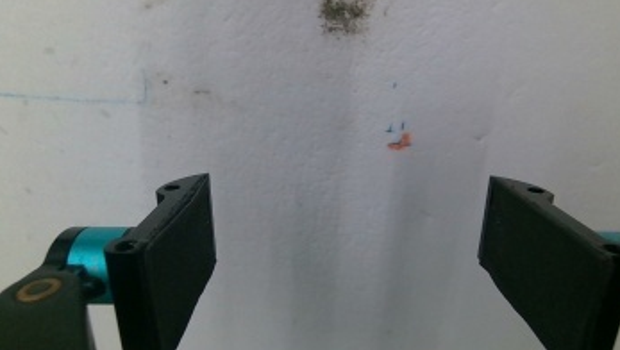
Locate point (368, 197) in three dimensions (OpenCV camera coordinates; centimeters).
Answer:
(2.3, 0.9, 15.5)

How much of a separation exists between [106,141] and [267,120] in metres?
0.072

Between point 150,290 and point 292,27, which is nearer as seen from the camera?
point 150,290

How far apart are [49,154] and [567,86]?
0.689 feet

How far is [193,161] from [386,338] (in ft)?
0.376

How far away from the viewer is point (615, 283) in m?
0.065

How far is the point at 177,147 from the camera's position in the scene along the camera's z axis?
6.35 inches

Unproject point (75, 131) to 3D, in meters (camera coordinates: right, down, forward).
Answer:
(-0.101, -0.019, 0.167)

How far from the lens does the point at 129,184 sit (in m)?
0.170

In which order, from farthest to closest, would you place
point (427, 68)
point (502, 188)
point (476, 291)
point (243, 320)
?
point (243, 320), point (476, 291), point (427, 68), point (502, 188)

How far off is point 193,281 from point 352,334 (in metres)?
0.109

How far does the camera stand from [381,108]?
14.4 centimetres

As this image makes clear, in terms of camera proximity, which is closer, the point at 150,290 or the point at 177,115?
the point at 150,290

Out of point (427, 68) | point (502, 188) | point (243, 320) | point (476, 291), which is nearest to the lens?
point (502, 188)

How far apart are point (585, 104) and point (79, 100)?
0.639 feet

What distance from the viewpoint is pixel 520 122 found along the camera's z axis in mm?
139

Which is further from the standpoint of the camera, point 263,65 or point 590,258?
point 263,65

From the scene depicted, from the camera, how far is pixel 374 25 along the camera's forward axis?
0.450ft

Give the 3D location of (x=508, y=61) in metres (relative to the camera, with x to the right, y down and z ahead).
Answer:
(0.068, -0.039, 0.134)

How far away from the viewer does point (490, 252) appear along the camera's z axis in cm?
10.1

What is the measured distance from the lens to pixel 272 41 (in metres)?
0.144

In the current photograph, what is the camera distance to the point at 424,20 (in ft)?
0.440

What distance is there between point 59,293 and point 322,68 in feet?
0.361
